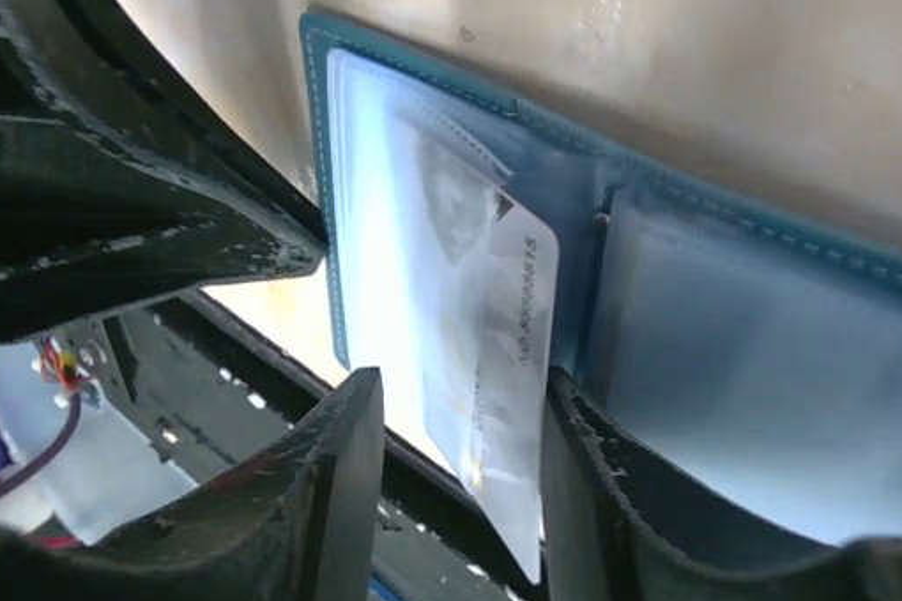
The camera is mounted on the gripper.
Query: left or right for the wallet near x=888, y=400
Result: right
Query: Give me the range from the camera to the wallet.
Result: about 11.0 cm
